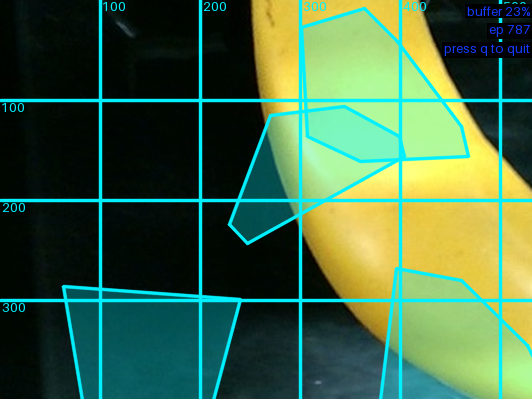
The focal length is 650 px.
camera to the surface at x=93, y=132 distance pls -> 20.3 cm
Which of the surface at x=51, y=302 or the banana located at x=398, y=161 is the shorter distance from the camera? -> The banana located at x=398, y=161
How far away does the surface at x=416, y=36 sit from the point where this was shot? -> 12.7 cm
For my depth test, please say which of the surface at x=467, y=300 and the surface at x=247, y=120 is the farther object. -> The surface at x=247, y=120
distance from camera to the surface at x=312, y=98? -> 12.3 cm
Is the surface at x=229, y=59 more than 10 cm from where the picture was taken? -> Yes
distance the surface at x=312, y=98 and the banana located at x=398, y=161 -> 2.0 cm
